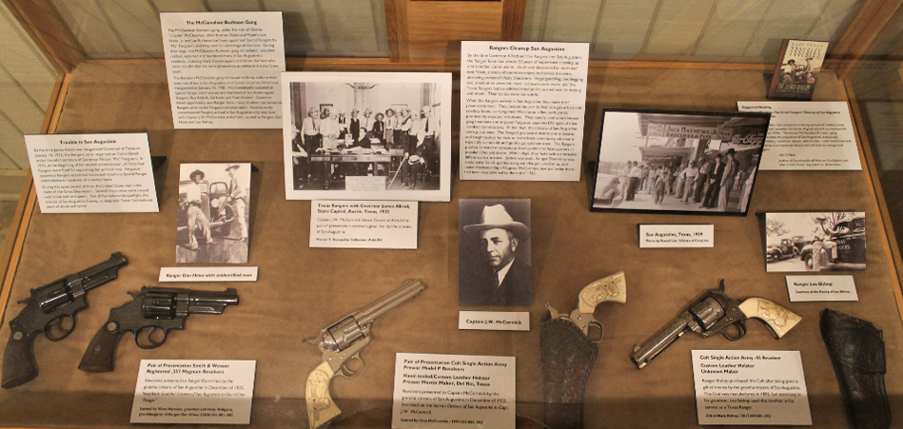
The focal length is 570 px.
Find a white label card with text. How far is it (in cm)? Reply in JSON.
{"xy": [92, 173], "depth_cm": 97.1}
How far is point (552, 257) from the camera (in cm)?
95.6
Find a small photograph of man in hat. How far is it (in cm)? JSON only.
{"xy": [494, 252], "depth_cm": 93.4}
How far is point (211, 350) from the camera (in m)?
0.93
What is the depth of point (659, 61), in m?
1.02
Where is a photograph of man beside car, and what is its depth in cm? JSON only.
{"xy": [213, 213], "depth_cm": 96.0}
